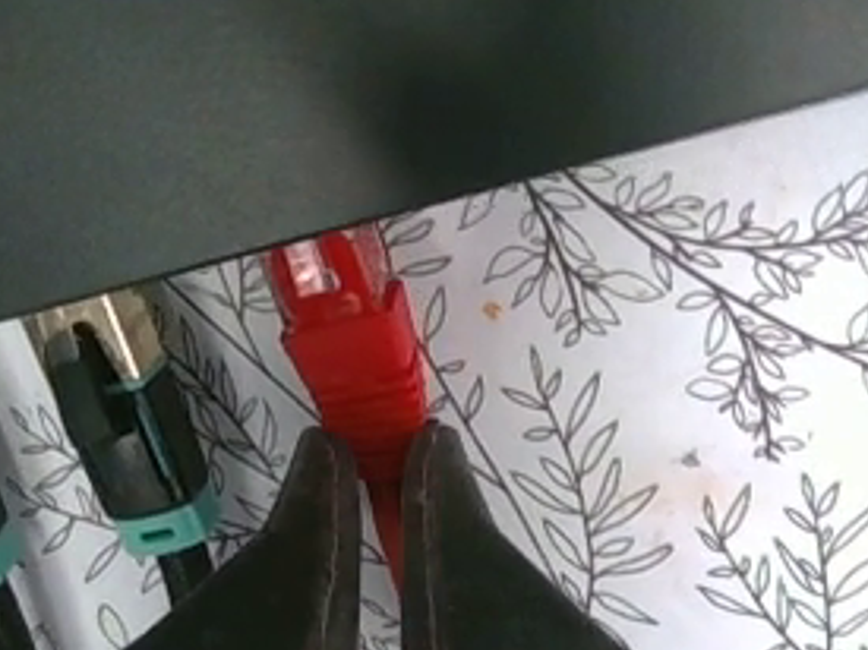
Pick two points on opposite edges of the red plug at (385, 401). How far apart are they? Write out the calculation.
Actual span ≈ 1.2 cm
Endpoints: (323, 418), (423, 392)
Span in the image = √((423 − 323)² + (418 − 392)²) = 103 px
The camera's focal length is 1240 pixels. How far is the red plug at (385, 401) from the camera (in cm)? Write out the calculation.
Distance from the camera = focal length × actual span / span in the image = 1240 × 1.2 / 103 = 14.4 cm
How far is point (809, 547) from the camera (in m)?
0.150
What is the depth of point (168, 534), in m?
0.150
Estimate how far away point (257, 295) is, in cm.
15.2
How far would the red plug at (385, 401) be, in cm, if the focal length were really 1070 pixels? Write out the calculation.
Distance from the camera = focal length × actual span / span in the image = 1070 × 1.2 / 103 = 12.5 cm
